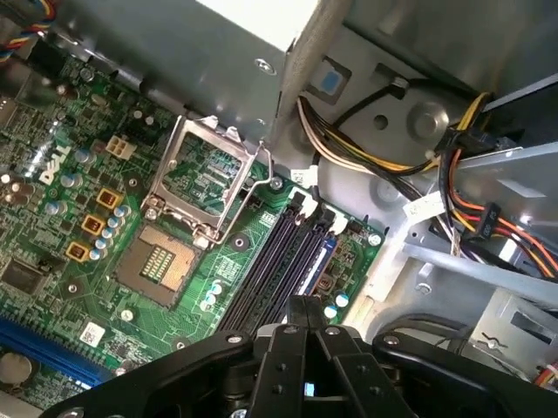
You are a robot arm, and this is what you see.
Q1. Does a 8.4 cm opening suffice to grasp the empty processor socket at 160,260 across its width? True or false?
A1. True

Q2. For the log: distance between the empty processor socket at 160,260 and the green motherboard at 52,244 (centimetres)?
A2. 6.7

